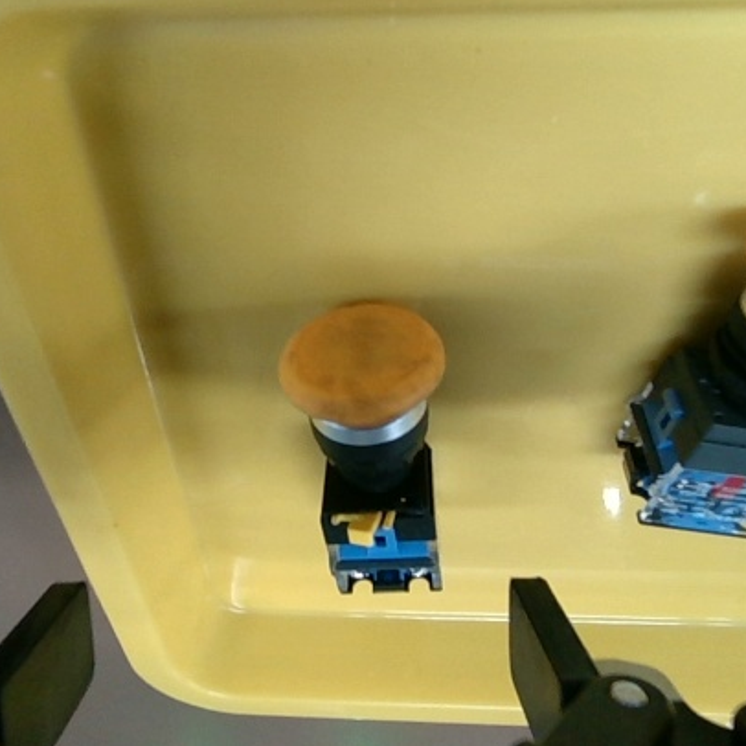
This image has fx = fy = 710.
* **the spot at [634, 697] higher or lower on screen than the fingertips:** lower
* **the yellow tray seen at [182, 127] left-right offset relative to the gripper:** left: 1.0 inches
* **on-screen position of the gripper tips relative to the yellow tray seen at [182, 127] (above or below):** below
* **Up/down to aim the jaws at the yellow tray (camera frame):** up
